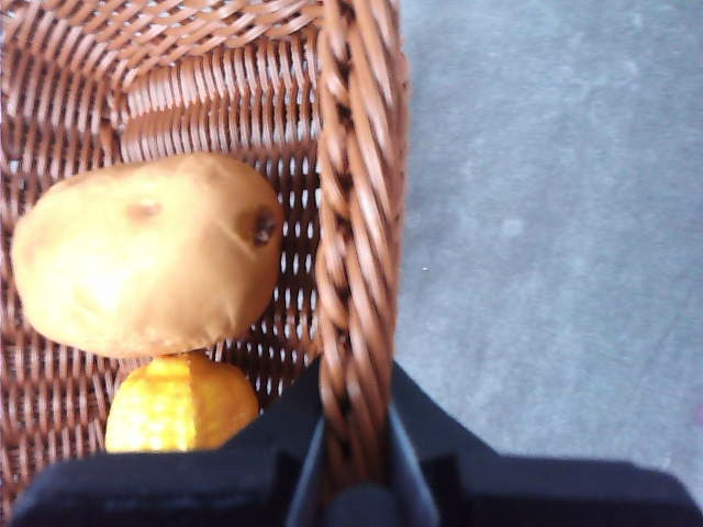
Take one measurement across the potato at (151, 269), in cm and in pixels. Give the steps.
Real size ≈ 5.5 cm
Opposite edges: (135, 164), (165, 352)
Size in pixels = sqrt((165 - 135)^2 + (352 - 164)^2) = 190 px
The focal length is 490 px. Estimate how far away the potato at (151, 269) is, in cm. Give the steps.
Distance from the camera = focal length * real size / size in pixels = 490 * 5.5 / 190 = 14.2 cm
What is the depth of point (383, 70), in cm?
9.1
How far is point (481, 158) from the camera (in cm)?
29.6
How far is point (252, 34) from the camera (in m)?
0.183
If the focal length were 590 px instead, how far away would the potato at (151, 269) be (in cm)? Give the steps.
Distance from the camera = focal length * real size / size in pixels = 590 * 5.5 / 190 = 17.1 cm
